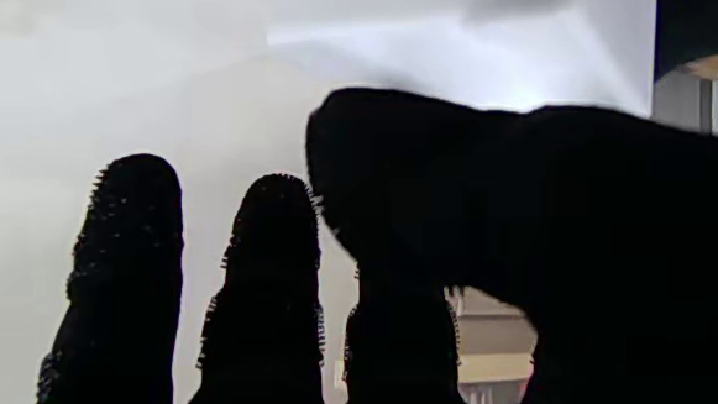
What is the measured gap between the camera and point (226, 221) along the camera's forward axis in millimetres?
632

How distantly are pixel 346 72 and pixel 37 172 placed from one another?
1.721ft

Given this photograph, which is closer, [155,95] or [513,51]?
[513,51]

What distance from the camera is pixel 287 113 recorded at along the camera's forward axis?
26.29 inches

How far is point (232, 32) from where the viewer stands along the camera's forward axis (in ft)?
2.104

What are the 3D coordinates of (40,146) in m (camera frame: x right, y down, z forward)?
(-0.254, -0.047, 0.558)

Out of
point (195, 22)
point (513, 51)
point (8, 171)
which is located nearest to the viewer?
point (513, 51)

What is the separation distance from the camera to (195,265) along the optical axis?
24.34 inches

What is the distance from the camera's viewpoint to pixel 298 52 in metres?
0.095

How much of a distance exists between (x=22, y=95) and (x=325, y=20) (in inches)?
21.05

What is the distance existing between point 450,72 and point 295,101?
593 mm

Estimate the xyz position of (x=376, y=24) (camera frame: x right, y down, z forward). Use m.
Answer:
(0.002, -0.023, 0.085)

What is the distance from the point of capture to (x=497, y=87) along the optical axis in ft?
0.299

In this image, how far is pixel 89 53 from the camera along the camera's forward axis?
575mm

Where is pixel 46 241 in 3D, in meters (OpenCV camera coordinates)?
(-0.245, 0.028, 0.560)

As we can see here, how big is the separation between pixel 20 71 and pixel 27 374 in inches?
9.24

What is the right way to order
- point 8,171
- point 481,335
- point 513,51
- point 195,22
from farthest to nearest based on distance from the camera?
point 481,335, point 195,22, point 8,171, point 513,51

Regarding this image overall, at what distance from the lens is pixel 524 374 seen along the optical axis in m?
0.791

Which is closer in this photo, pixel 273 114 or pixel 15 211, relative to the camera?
pixel 15 211

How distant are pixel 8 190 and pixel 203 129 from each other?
6.38 inches

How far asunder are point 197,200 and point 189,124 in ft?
0.227

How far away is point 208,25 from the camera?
0.629m
